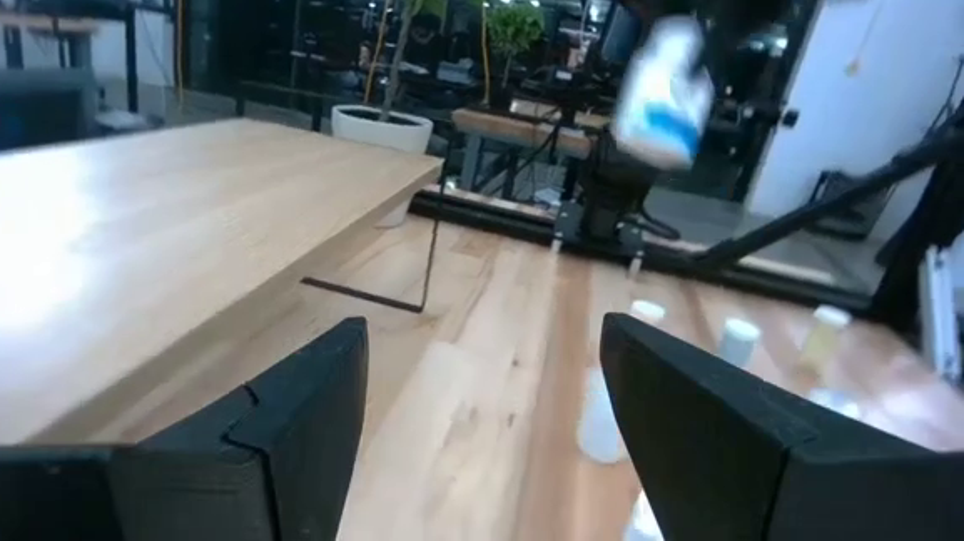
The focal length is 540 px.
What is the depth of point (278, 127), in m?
0.48
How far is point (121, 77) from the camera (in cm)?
334.9
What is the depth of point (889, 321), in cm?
67.1
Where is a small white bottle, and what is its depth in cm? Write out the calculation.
Location: (665, 96)
Opposite edges: (646, 161), (690, 18)
Span in pixels = √((690 - 646)² + (161 - 18)²) = 150 px
True span ≈ 10.2 cm
Depth = focal length × true span / span in pixels = 540 × 10.2 / 150 = 36.7 cm
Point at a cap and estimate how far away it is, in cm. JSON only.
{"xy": [832, 316], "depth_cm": 51.9}
